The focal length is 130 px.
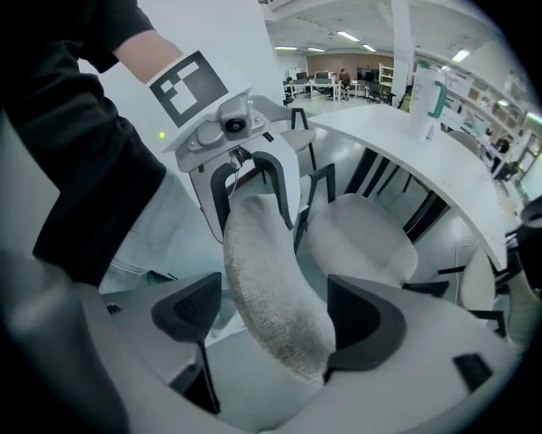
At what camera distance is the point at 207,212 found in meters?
0.121

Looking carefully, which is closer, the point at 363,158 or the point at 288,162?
the point at 288,162

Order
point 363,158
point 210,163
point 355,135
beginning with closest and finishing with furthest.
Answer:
point 210,163 → point 355,135 → point 363,158

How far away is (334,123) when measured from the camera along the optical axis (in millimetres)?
372

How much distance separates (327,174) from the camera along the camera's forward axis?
450mm

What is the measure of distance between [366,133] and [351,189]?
0.326 metres

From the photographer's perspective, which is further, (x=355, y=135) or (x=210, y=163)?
(x=355, y=135)

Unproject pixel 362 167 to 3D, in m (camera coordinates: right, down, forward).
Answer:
(0.390, -0.194, 0.462)

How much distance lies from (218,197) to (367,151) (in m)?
0.565

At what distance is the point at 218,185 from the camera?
0.415 feet

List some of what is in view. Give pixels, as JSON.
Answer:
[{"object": "backrest", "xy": [275, 296]}]

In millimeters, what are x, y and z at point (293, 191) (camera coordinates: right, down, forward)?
(21, -21, 124)

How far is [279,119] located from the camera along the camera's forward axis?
1.135m

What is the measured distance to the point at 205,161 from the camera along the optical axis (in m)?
0.111

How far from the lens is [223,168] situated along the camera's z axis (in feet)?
0.389

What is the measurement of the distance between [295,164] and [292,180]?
0.054 feet

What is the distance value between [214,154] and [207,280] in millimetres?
107

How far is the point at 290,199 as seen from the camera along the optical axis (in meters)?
0.124
